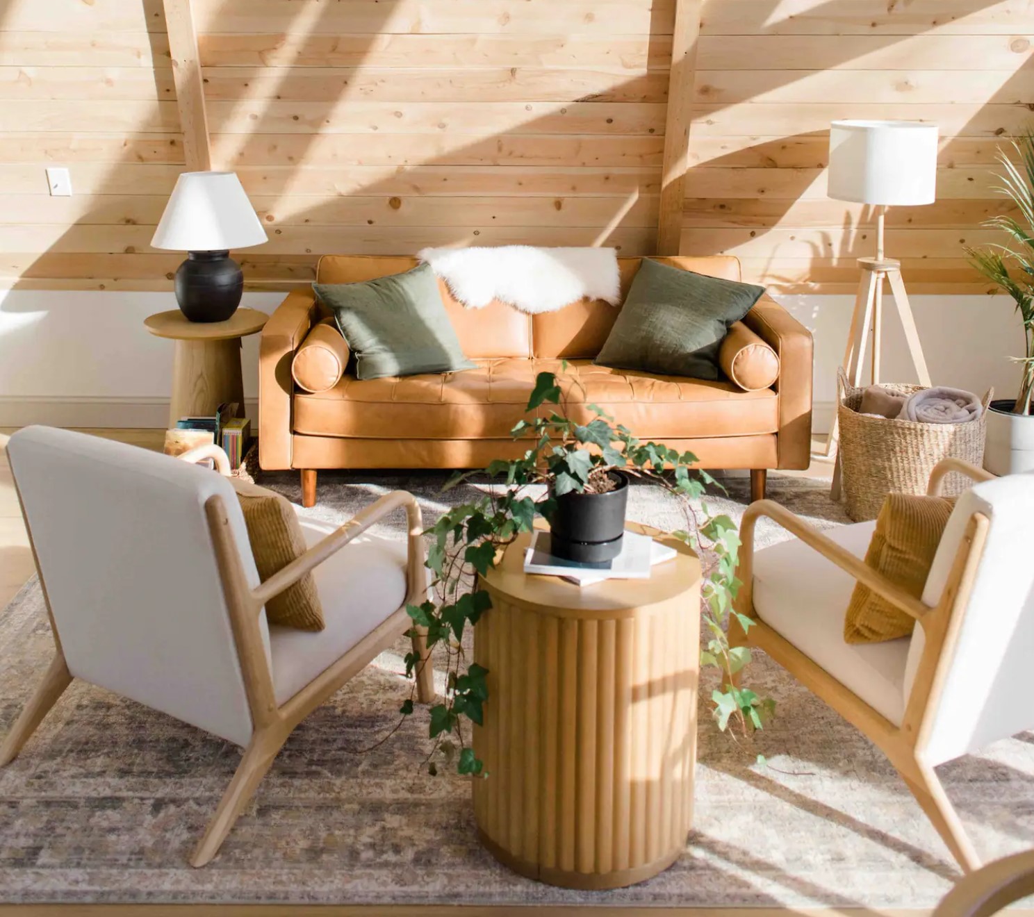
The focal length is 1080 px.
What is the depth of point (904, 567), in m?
2.139
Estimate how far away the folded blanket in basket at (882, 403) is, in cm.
385.9
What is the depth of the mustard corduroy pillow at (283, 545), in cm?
221.3
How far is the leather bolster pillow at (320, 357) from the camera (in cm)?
380.9
